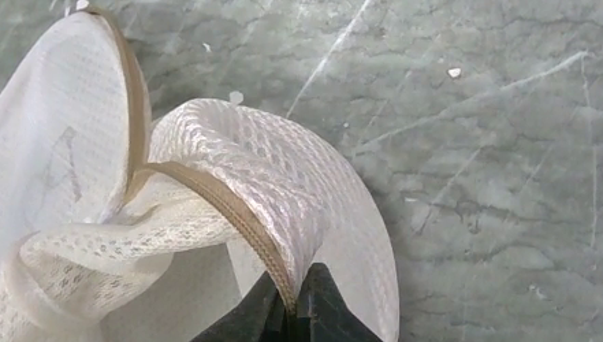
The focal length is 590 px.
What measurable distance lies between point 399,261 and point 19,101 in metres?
0.207

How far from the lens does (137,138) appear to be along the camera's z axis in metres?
0.236

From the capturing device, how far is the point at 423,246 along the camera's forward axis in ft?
0.746

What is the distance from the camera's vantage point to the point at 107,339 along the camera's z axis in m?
0.214

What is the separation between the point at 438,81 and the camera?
23.2 cm

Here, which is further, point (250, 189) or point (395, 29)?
point (395, 29)

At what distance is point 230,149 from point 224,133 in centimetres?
1.1

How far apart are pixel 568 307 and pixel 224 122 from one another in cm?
13.4

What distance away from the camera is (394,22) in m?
0.243

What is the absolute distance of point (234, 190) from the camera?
0.486 feet

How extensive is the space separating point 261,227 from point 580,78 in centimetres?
13.8

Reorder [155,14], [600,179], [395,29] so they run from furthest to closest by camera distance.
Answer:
[155,14] → [395,29] → [600,179]

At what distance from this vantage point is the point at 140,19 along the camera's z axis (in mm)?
301

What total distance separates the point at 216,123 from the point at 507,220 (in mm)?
112

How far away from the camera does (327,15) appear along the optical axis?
256mm

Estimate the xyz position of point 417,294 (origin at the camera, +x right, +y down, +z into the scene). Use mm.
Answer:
(45, 48, 226)

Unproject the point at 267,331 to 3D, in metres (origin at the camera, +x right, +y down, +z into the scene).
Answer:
(-0.006, 0.026, 0.096)

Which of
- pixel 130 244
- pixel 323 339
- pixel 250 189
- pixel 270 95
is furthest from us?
pixel 270 95

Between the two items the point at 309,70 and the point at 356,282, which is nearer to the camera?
the point at 356,282

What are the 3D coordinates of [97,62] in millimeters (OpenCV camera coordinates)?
(-89, -47, 265)

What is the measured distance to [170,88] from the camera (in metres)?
0.288

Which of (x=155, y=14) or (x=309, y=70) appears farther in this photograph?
(x=155, y=14)

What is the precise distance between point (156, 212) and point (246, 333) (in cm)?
8.8
